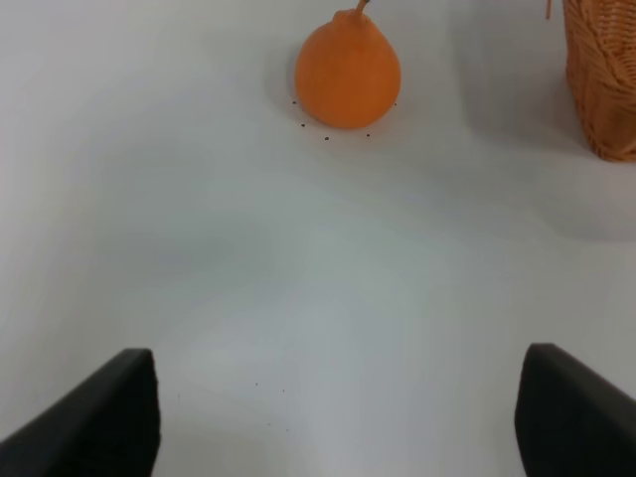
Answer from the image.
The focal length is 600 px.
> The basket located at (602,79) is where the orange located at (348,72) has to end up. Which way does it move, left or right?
right
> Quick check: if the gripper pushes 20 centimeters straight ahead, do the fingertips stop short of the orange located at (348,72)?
yes
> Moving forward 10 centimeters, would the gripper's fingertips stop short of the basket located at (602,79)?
yes
